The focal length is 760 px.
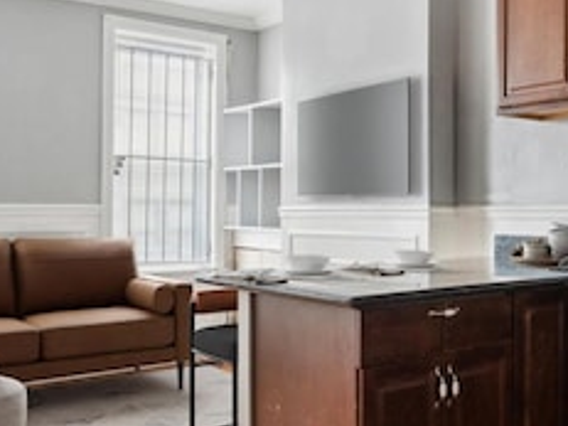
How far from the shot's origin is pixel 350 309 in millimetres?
2109

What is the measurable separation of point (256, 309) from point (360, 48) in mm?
2467

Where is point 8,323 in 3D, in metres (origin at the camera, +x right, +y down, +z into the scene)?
(-1.55, 0.63, 4.60)

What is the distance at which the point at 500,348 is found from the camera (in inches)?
95.1

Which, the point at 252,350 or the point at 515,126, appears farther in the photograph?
the point at 515,126

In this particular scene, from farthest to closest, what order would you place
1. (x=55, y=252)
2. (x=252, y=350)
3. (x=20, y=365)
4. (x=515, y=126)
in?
(x=55, y=252)
(x=20, y=365)
(x=515, y=126)
(x=252, y=350)

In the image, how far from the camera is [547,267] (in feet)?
9.85

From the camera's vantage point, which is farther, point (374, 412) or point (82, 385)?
point (82, 385)

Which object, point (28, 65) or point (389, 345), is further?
point (28, 65)

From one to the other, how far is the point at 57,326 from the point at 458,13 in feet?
9.40

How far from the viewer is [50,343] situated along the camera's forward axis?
14.6 feet

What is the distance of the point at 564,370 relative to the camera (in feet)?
8.54

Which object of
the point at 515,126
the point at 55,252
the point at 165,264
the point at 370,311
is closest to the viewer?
the point at 370,311

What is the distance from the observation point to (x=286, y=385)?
7.86ft

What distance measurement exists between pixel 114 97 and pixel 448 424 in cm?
447

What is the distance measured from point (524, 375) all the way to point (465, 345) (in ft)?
1.04

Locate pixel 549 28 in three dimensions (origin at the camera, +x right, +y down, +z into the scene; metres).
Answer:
(1.12, -0.77, 3.05)

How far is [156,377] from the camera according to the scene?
5227 mm

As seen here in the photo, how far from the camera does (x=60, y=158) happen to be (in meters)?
5.85

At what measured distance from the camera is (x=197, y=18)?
636 centimetres

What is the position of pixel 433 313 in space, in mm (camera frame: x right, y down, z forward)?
(459, 304, 2247)

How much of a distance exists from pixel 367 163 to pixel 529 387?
6.99ft

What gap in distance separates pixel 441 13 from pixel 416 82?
1.30ft
